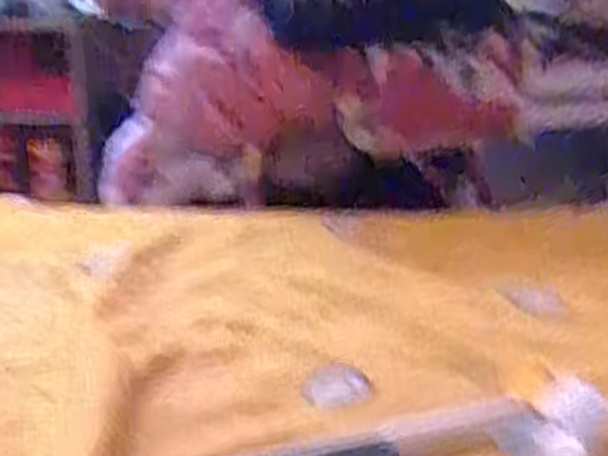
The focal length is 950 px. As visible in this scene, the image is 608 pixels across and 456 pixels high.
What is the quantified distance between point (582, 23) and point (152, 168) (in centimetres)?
79.5

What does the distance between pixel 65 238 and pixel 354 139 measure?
578mm

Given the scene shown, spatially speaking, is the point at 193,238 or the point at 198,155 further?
the point at 198,155

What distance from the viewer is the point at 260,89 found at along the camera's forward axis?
160.6cm

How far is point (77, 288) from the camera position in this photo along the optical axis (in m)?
1.156

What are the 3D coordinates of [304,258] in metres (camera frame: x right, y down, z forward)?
(-0.001, 0.041, 1.234)

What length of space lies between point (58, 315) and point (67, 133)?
1.714m

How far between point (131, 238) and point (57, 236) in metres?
0.103

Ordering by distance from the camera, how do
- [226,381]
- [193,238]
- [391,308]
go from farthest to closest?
[193,238], [391,308], [226,381]

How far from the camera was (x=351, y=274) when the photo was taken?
3.818 feet

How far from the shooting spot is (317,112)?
5.358 ft

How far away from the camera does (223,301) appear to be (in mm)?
1135

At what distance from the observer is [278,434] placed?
0.845 m

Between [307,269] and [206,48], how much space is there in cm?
53.9

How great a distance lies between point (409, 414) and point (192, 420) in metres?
0.200

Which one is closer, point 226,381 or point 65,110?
point 226,381

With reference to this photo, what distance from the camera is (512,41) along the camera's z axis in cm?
164.0

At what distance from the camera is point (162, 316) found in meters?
1.057

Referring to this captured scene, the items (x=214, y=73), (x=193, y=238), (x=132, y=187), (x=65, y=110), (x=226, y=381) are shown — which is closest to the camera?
(x=226, y=381)

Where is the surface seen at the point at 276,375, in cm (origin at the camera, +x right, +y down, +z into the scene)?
(-2.8, 14.9, 94.5)

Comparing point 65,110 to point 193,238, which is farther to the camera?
point 65,110

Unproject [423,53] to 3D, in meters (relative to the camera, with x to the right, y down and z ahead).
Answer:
(0.191, -0.280, 1.582)

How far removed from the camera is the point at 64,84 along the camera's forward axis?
2533 mm
